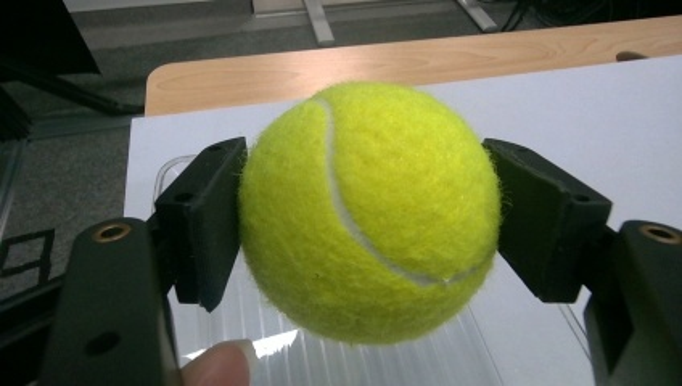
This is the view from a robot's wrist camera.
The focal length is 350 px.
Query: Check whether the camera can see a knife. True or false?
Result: false
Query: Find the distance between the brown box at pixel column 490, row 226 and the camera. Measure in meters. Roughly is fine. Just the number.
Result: not visible
